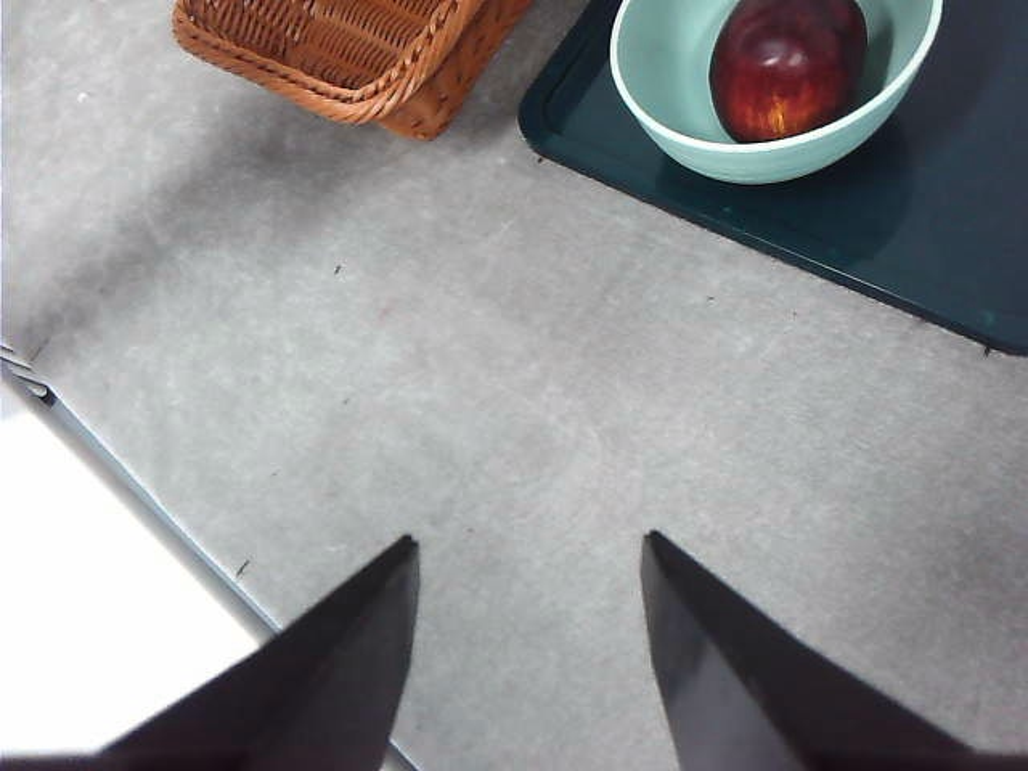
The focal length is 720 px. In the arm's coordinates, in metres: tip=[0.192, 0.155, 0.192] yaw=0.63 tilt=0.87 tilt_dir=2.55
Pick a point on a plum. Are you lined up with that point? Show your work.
Plum: at (786, 65)
Going straight down, the gripper lands at: (700, 642)
Gap right in the picture ≈ 0.061 m
Gap up in the picture ≈ 0.197 m
Picture right, in the arm's axes = (cos(yaw), sin(yaw)) = (cos(0.63), sin(0.63)) = (0.808, 0.589)
Picture up, in the arm's axes = (-sin(yaw), cos(yaw)) = (-0.589, 0.808)
Move = gap right × picture right + gap up × picture up = 0.061 × (0.808, 0.589) + 0.197 × (-0.589, 0.808) = (-0.067, 0.195) m
Target = tip + move = (0.192, 0.155) + (-0.067, 0.195) = (0.125, 0.350) m
Length of the move = √((-0.067)² + 0.195²) = 0.206 m
Lined up (within 0.02 m)? 0.206 ≥ 0.02, so no
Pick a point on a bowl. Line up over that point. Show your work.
Bowl: at (675, 81)
Going straight down, the gripper lands at: (700, 642)
Gap right in the picture ≈ 0.016 m (measured in the arm's xy plane; from this camera angle, the point appears left of the landing spot)
Gap up in the picture ≈ 0.234 m
Picture right, in the arm's axes = (cos(yaw), sin(yaw)) = (cos(0.63), sin(0.63)) = (0.808, 0.589)
Picture up, in the arm's axes = (-sin(yaw), cos(yaw)) = (-0.589, 0.808)
Move = gap right × picture right + gap up × picture up = 0.016 × (0.808, 0.589) + 0.234 × (-0.589, 0.808) = (-0.125, 0.198) m
Target = tip + move = (0.192, 0.155) + (-0.125, 0.198) = (0.067, 0.353) m
Length of the move = √((-0.125)² + 0.198²) = 0.234 m
Lined up before moving (within 0.02 m)? 0.234 ≥ 0.02, so no
